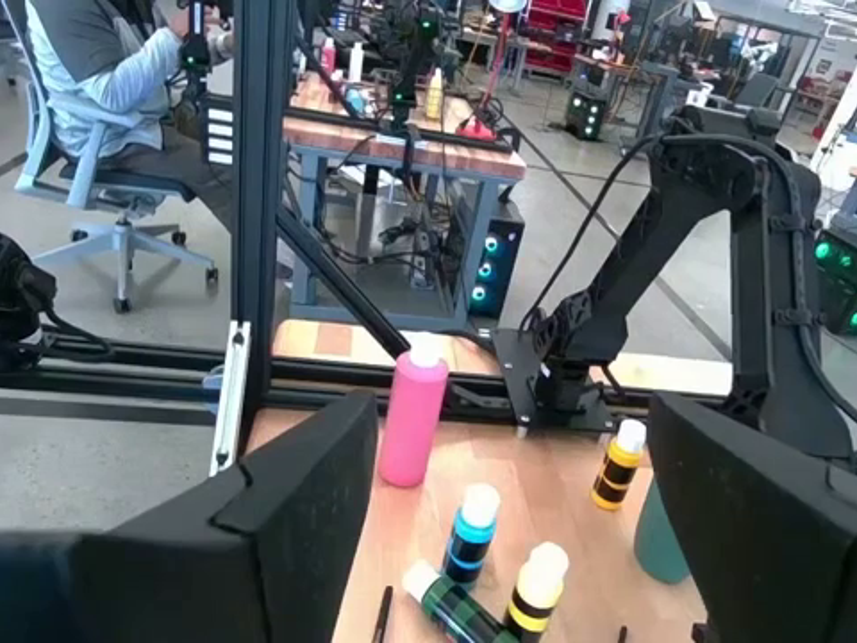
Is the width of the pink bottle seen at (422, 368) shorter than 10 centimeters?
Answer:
yep
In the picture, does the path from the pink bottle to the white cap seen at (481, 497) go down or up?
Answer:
down
